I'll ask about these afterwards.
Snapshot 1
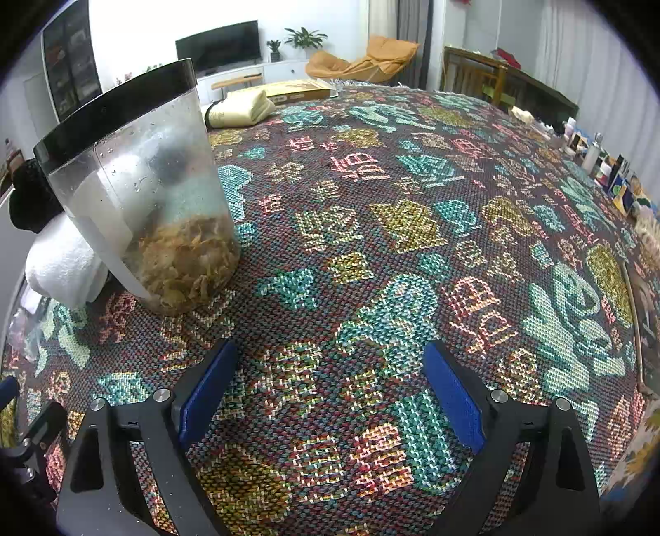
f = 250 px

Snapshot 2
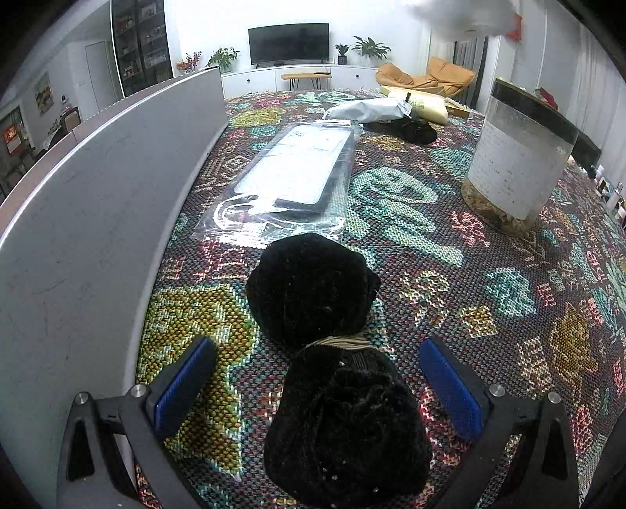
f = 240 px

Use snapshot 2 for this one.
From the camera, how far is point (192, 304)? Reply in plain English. Estimated at 14.3 cm.
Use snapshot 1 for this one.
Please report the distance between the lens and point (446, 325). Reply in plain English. I'd estimate 12.0 cm.
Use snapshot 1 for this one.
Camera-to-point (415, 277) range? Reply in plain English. Approximately 13.8 cm.
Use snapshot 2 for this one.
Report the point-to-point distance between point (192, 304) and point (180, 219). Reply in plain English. roughly 9.7 cm
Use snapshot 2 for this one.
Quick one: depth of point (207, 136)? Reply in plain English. About 25.9 cm.
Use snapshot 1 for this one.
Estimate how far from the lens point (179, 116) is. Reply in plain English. It's 7.3 cm away.
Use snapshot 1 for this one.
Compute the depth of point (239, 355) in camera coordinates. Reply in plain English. Close to 11.2 cm.
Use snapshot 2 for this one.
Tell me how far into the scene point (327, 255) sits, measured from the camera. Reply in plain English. Somewhere near 11.1 cm.
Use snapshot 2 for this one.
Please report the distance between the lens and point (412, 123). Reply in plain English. The camera is 27.1 cm from point (412, 123).
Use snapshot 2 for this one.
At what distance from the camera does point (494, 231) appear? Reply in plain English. Estimated at 18.9 cm.
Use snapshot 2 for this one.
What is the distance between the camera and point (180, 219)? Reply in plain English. Its depth is about 19.5 cm.
